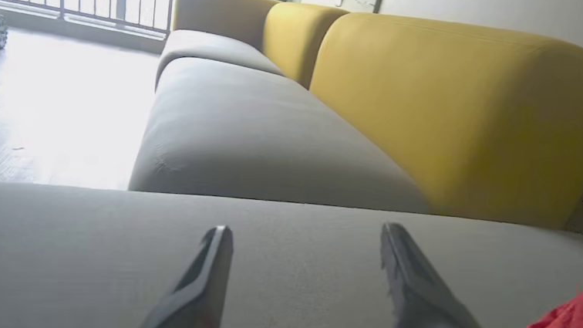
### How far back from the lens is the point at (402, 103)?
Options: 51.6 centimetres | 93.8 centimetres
93.8 centimetres

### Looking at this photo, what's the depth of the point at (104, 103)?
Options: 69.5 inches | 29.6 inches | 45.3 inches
69.5 inches

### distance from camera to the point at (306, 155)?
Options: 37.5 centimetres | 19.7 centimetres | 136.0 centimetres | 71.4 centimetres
71.4 centimetres

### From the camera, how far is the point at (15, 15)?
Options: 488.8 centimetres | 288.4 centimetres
288.4 centimetres

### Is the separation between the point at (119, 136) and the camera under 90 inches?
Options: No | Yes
Yes

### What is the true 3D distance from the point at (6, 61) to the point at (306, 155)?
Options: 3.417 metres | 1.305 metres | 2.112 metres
2.112 metres

